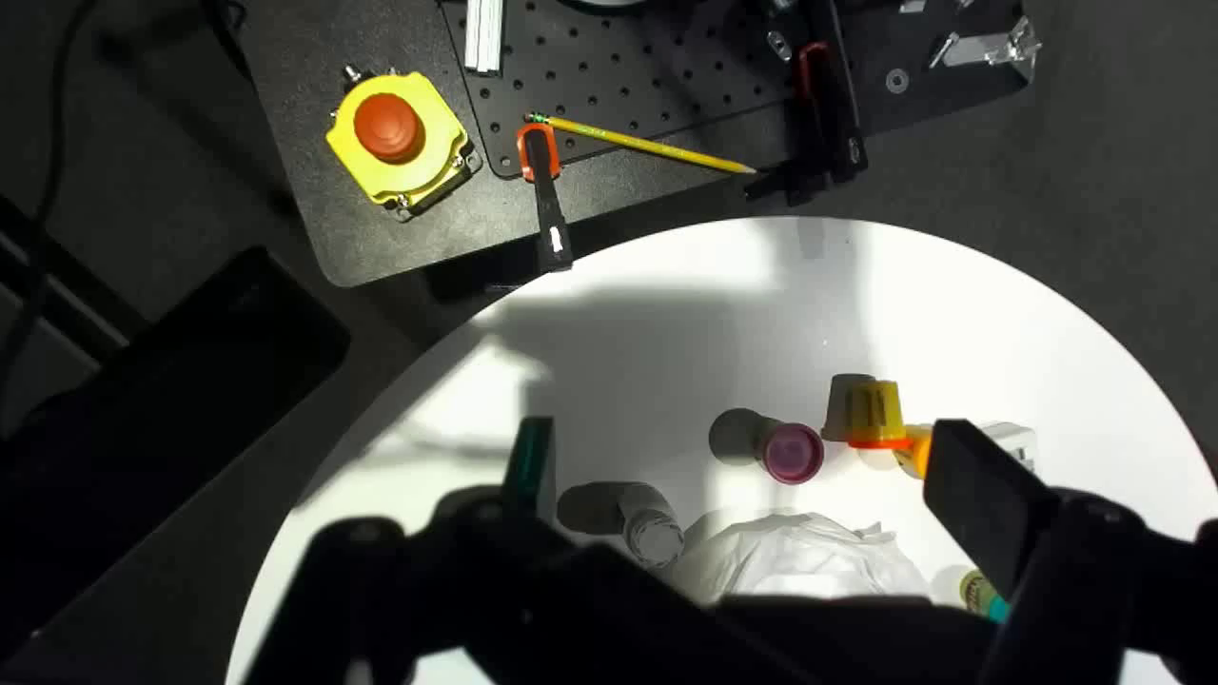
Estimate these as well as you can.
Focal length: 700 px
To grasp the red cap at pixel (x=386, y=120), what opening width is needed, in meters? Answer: ~0.044 m
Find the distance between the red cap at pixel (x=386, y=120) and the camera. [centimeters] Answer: ~49.0 cm
